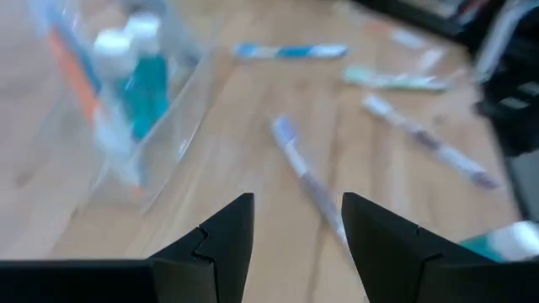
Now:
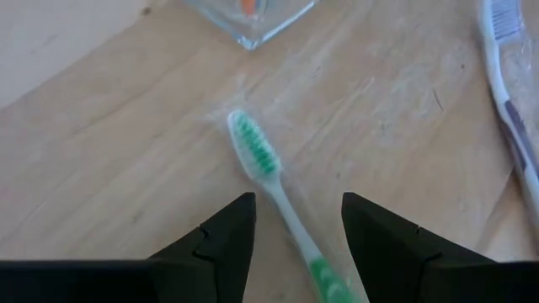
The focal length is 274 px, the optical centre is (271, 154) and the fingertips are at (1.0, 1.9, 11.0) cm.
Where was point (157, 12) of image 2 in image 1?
[83, 212]
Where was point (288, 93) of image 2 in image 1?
[174, 230]
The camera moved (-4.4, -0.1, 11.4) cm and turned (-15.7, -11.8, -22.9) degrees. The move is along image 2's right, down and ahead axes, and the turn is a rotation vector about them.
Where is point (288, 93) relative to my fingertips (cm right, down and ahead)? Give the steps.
Same point in image 1: (174, 230)
Lens distortion: small
With the camera's turn undone = (174, 230) rotated by (15.7, 11.8, 22.9) degrees = (228, 123)
Disparity in x = 228 - 288 = -60 px
Pixels from centre = 228 - 271 = -43 px
Depth = (focal length * move right - pixels from centre * move ahead) / disparity = (274 * (-4.4) - (-43) * 11.4) / (-60) = (-1205.6 - (-490.2)) / (-60) = -715.4 / (-60) = 11.9 cm
Right of the camera = (x - centre x) * depth / focal length = (288 - 271) * 11.9 / 274 = 0.7 cm
Down from the camera = (y - centre y) * depth / focal length = (93 - 154) * 11.9 / 274 = -2.6 cm
From the fingertips = (right, down, depth) - fingertips = (0.7, -2.6, 11.9) - (1.0, 1.9, 11.0) = (-0.3, -4.5, 0.9) cm
If I closed now, would that point be between the fingertips? no
